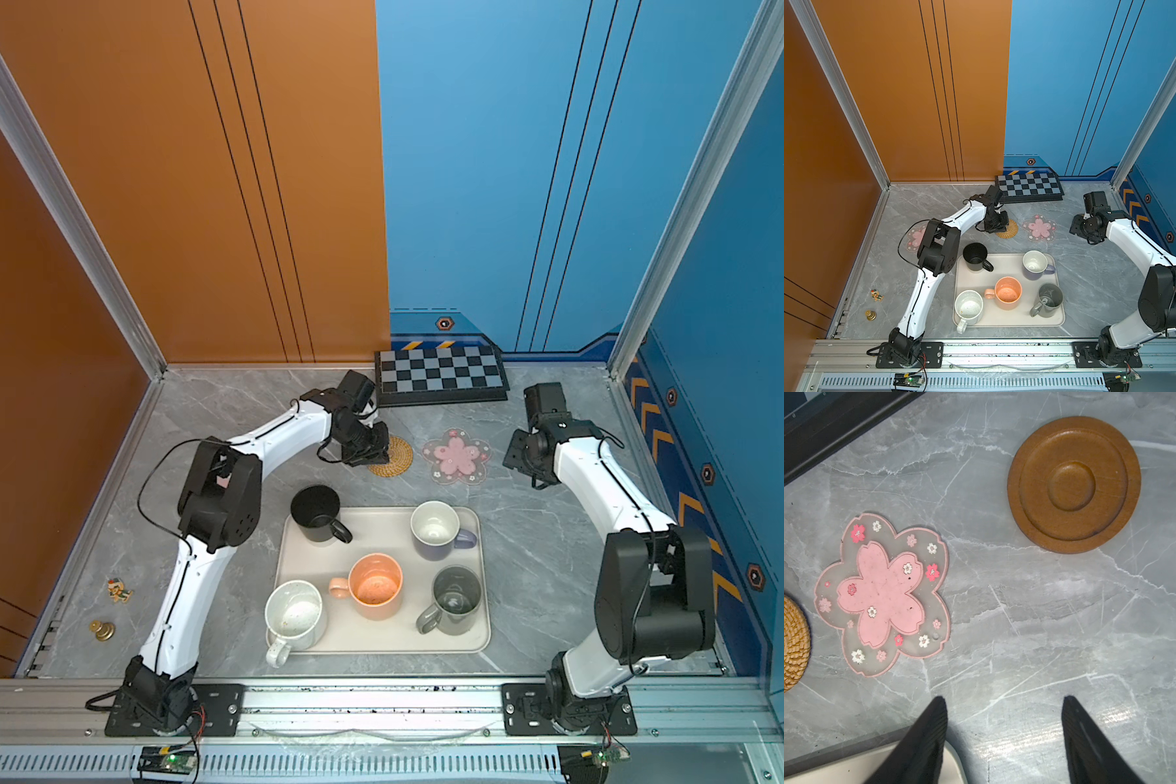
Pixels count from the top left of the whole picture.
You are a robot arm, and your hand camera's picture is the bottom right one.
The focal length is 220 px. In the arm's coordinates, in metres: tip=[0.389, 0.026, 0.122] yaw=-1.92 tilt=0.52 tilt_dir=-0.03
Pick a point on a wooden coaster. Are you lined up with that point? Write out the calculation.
Wooden coaster: pixel (1073, 484)
Going straight down, the gripper lands at: (1022, 644)
Gap right in the image: about 0.046 m
Gap up in the image: about 0.134 m
Image right, in the arm's axes = (cos(yaw), sin(yaw)) = (cos(-1.92), sin(-1.92)) = (-0.342, -0.940)
Image up, in the arm's axes = (-sin(yaw), cos(yaw)) = (0.940, -0.342)
Move = gap right * image right + gap up * image up = 0.046 * (-0.342, -0.940) + 0.134 * (0.940, -0.342) = (0.110, -0.089) m
Target = tip + move = (0.389, 0.026) + (0.110, -0.089) = (0.499, -0.063) m
Distance to move = sqrt(0.110^2 + (-0.089)^2) = 0.141 m
Lined up (within 0.02 m)? 0.141 >= 0.02, so no
